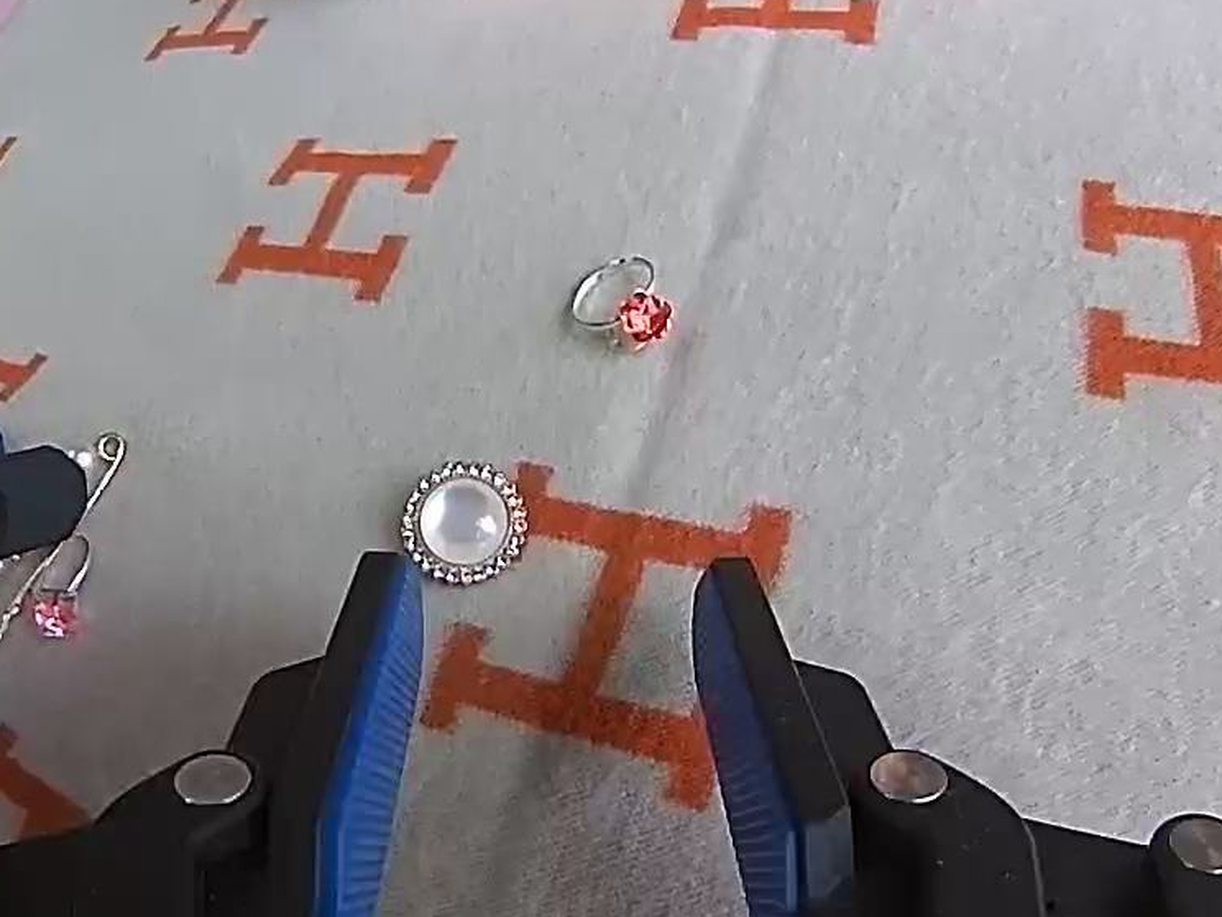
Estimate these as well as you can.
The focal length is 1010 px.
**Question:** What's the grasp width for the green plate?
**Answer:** no green plate visible

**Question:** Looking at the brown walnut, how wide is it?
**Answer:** brown walnut not found

